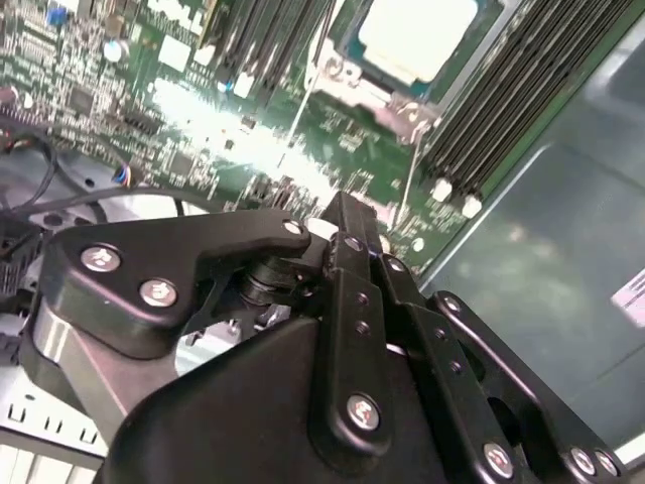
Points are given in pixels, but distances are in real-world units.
what is distance between the point at (x=486, y=150) and the point at (x=312, y=294)
Answer:
Approx. 15.5 centimeters
hey which is further back, the point at (x=591, y=32) or the point at (x=132, y=268)
Answer:
The point at (x=591, y=32)
Kindly provide the distance between the point at (x=132, y=268) and the point at (x=413, y=397).
Answer:
Approx. 6.2 centimeters
depth check: the point at (x=413, y=397) beyond the point at (x=259, y=56)?
Answer:
No
Judging by depth only, is the point at (x=467, y=413) nearer to the viewer than the point at (x=312, y=294)?
Answer:
Yes
